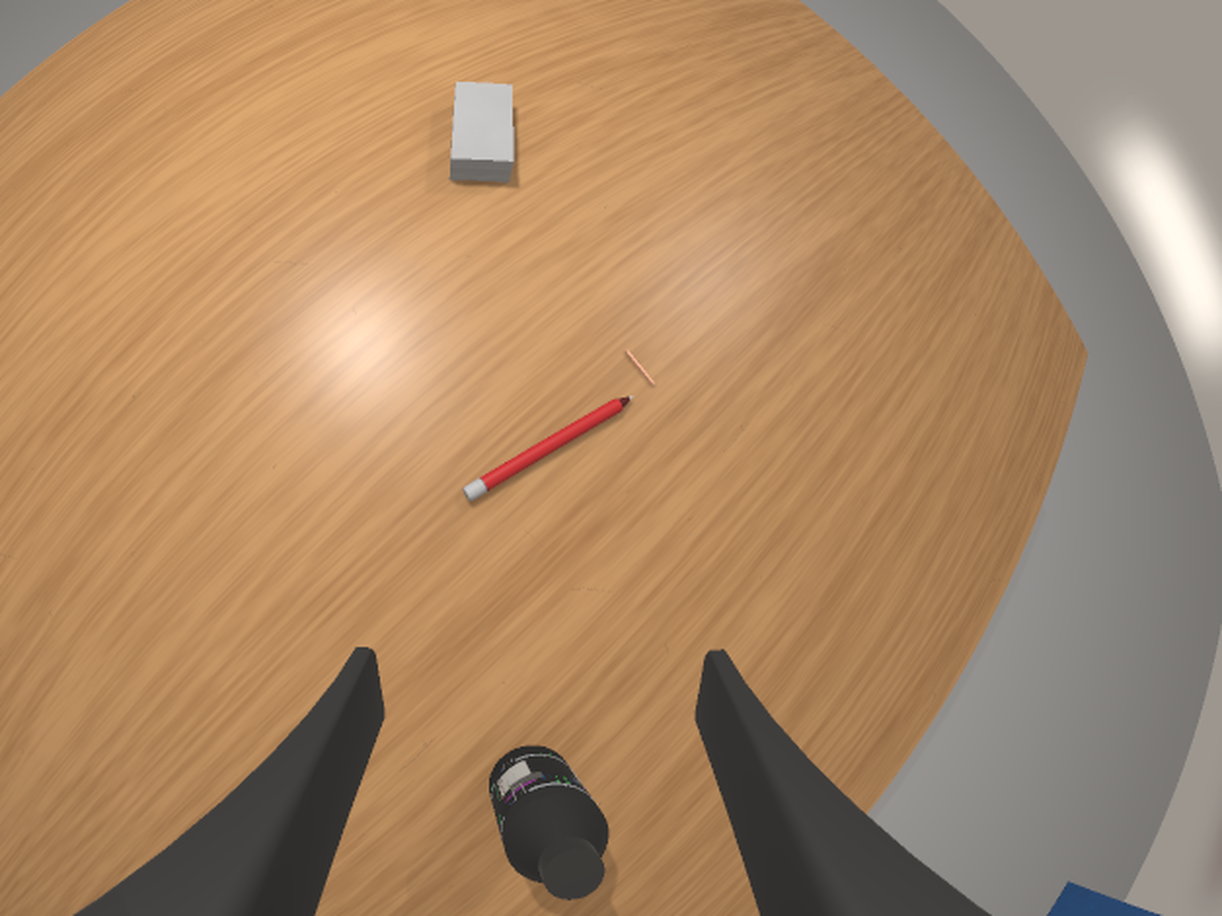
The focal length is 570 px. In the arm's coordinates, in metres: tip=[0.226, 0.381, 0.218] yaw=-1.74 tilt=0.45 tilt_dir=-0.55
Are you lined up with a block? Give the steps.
Block: at (482, 133)
Spot straight below the gripper: (468, 605)
Gap right in the image ≈ -0.004 m
Gap up in the image ≈ 0.352 m
Image right, in the arm's axes = (cos(yaw), sin(yaw)) = (cos(-1.74), sin(-1.74)) = (-0.168, -0.986)
Image up, in the arm's axes = (-sin(yaw), cos(yaw)) = (0.986, -0.168)
Move = gap right × image right + gap up × image up = -0.004 × (-0.168, -0.986) + 0.352 × (0.986, -0.168) = (0.348, -0.055) m
Target = tip + move = (0.226, 0.381) + (0.348, -0.055) = (0.574, 0.326) m
Length of the move = √(0.348² + (-0.055)²) = 0.352 m
Lined up (within 0.02 m)? 0.352 ≥ 0.02, so no
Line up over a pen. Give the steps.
Pen: at (544, 449)
Spot straight below the gripper: (468, 605)
Gap right in the image ≈ 0.048 m
Gap up in the image ≈ 0.101 m
Image right, in the arm's axes = (cos(yaw), sin(yaw)) = (cos(-1.74), sin(-1.74)) = (-0.168, -0.986)
Image up, in the arm's axes = (-sin(yaw), cos(yaw)) = (0.986, -0.168)
Move = gap right × image right + gap up × image up = 0.048 × (-0.168, -0.986) + 0.101 × (0.986, -0.168) = (0.092, -0.064) m
Target = tip + move = (0.226, 0.381) + (0.092, -0.064) = (0.318, 0.317) m
Length of the move = √(0.092² + (-0.064)²) = 0.112 m
Already lined up (within 0.02 m)? 0.112 ≥ 0.02, so no
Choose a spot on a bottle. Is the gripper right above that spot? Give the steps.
Bottle: at (548, 821)
Spot straight below the gripper: (468, 605)
Gap right in the image ≈ 0.034 m
Gap up in the image ≈ -0.105 m
Image right, in the arm's axes = (cos(yaw), sin(yaw)) = (cos(-1.74), sin(-1.74)) = (-0.168, -0.986)
Image up, in the arm's axes = (-sin(yaw), cos(yaw)) = (0.986, -0.168)
Move = gap right × image right + gap up × image up = 0.034 × (-0.168, -0.986) + (-0.105) × (0.986, -0.168) = (-0.109, -0.016) m
Target = tip + move = (0.226, 0.381) + (-0.109, -0.016) = (0.117, 0.365) m
Length of the move = √((-0.109)² + (-0.016)²) = 0.110 m
Lined up (within 0.02 m)? 0.110 ≥ 0.02, so no
